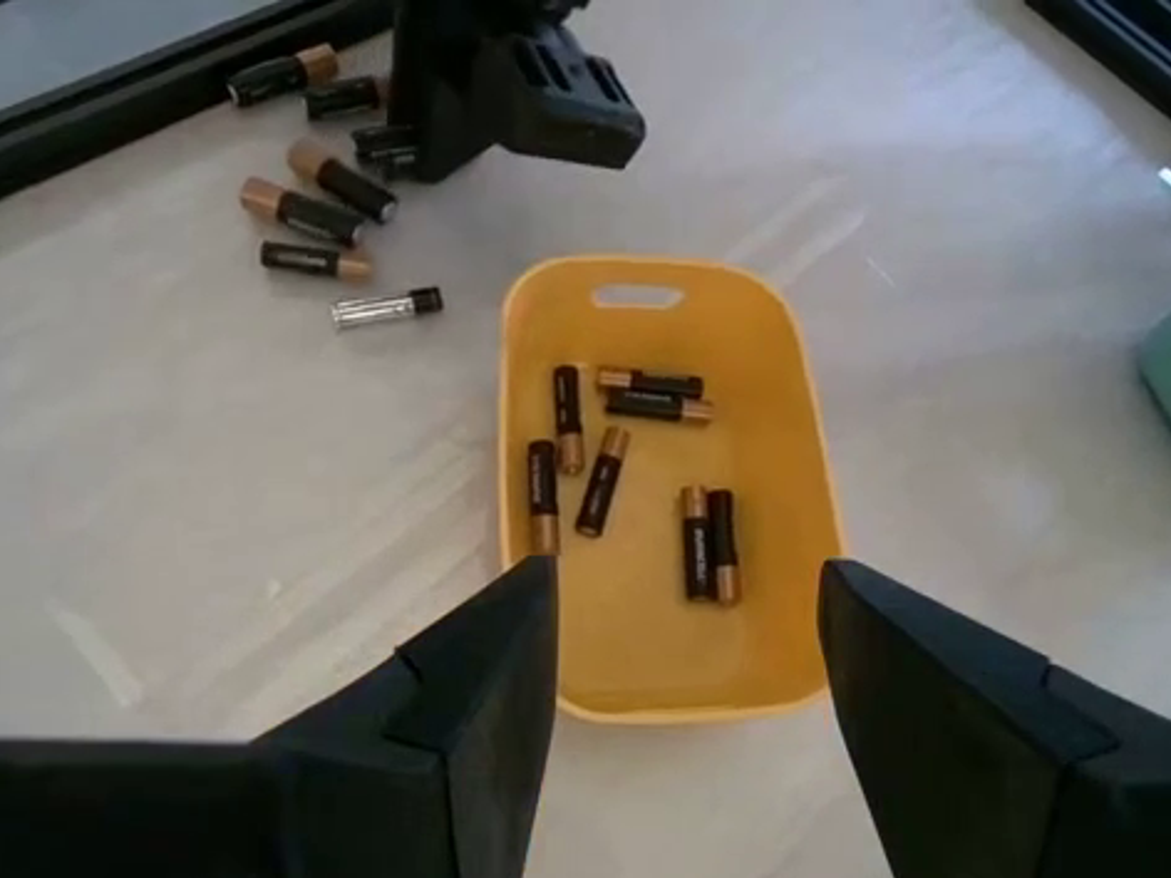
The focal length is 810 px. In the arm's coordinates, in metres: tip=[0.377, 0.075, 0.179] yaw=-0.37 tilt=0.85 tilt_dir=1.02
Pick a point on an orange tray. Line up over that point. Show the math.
Orange tray: at (787, 373)
Spot straight below the gripper: (517, 760)
Gap right in the picture ≈ 0.084 m
Gap up in the picture ≈ 0.124 m
Picture right, in the arm's axes = (cos(yaw), sin(yaw)) = (cos(-0.37), sin(-0.37)) = (0.932, -0.362)
Picture up, in the arm's axes = (-sin(yaw), cos(yaw)) = (0.362, 0.932)
Move = gap right × picture right + gap up × picture up = 0.084 × (0.932, -0.362) + 0.124 × (0.362, 0.932) = (0.123, 0.085) m
New position = tip + move = (0.377, 0.075) + (0.123, 0.085) = (0.500, 0.160) m
Length of the move = √(0.123² + 0.085²) = 0.150 m
Lined up before the move (within 0.02 m)? 0.150 ≥ 0.02, so no
